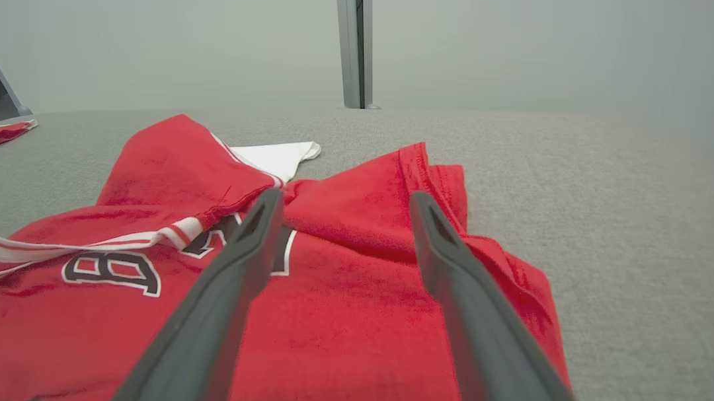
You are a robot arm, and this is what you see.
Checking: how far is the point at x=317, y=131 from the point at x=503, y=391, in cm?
33 cm.
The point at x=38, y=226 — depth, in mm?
214 mm.
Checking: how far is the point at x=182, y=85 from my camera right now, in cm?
76 cm.
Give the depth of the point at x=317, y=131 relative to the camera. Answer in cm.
36 cm.
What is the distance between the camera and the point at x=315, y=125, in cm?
37 cm.
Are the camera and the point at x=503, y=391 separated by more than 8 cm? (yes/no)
No.
